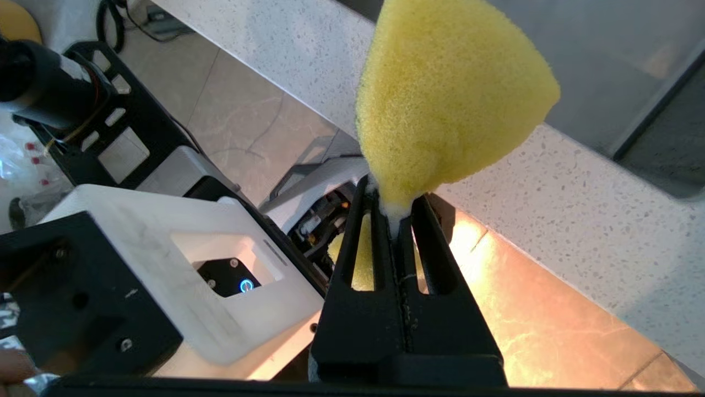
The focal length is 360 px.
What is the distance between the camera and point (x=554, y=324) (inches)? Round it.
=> 43 in, roughly.
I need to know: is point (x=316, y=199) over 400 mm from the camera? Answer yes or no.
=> Yes
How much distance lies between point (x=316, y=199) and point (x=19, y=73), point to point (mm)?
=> I get 749 mm.
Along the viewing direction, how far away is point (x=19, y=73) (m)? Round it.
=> Estimated at 0.38 m.
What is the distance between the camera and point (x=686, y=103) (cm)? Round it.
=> Around 38 cm.
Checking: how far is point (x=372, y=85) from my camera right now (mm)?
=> The camera is 96 mm from point (x=372, y=85).
